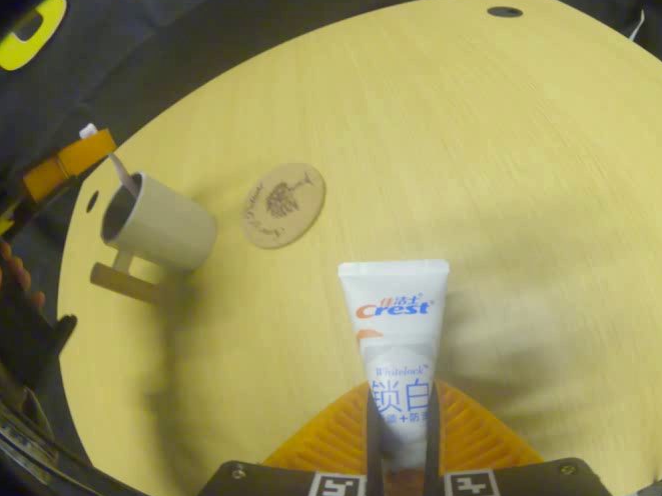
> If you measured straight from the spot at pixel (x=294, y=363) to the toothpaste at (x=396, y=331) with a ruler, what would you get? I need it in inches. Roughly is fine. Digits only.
6
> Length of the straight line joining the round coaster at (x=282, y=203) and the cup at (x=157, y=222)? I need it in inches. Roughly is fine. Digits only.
5
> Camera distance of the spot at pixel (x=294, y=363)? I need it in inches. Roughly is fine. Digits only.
9
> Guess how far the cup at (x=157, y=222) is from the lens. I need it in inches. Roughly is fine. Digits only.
10
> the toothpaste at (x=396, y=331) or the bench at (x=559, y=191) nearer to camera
toothpaste
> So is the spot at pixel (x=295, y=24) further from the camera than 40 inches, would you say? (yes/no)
no
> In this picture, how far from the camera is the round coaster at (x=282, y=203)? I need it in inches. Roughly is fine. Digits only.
12
